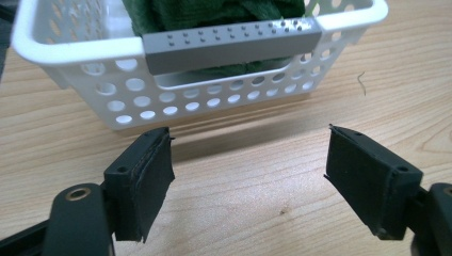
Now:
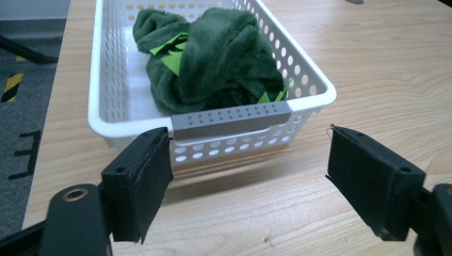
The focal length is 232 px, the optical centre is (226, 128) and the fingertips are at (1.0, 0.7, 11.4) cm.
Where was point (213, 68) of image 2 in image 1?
out of view
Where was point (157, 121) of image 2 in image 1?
[121, 41]
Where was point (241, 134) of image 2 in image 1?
[249, 75]
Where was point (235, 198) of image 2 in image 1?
[241, 161]
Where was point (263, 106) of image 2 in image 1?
[282, 22]
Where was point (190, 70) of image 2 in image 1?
out of view
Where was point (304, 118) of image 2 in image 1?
[334, 53]
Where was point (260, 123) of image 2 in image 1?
[277, 47]
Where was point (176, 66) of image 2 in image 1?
out of view
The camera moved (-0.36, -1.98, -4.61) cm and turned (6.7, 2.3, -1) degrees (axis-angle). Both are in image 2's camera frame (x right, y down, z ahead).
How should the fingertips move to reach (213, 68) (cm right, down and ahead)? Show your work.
Match in image 1: out of view, so can't triangulate
Depth by eye ≈ 16.4 cm
Right of the camera = (x − centre x) × depth ÷ focal length = (213 − 226) × 16.4 ÷ 232 = -0.9 cm
Down from the camera = (y − centre y) × depth ÷ focal length = (68 − 128) × 16.4 ÷ 232 = -4.2 cm
Offset = (right, down, depth) − fingertips = (-0.9, -4.2, 16.4) − (1.0, 0.7, 11.4) = (-1.9, -4.9, 5.0) cm
Between the fingers? no
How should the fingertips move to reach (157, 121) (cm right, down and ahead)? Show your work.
Match in image 1: (121, 41)
Lens distortion: small
With the camera's turn undone = (121, 41) rotated by (-6.7, -2.3, 1) degrees = (115, 68)
Disparity in y = 68 − 121 = -53 px
Pixels from centre = 68 − 128 = -60 px
Depth = (focal length × move down − pixels from centre × move ahead) ÷ disparity = (232 × (-1.98) − (-60) × (-4.61)) ÷ (-53) = (-459.36 − 276.6) ÷ (-53) = -735.96 ÷ (-53) = 13.9 cm
Right of the camera = (x − centre x) × depth ÷ focal length = (157 − 226) × 13.9 ÷ 232 = -4.1 cm
Down from the camera = (y − centre y) × depth ÷ focal length = (121 − 128) × 13.9 ÷ 232 = -0.4 cm
Offset = (right, down, depth) − fingertips = (-4.1, -0.4, 13.9) − (1.0, 0.7, 11.4) = (-5.1, -1.1, 2.5) cm
Between the fingers? no
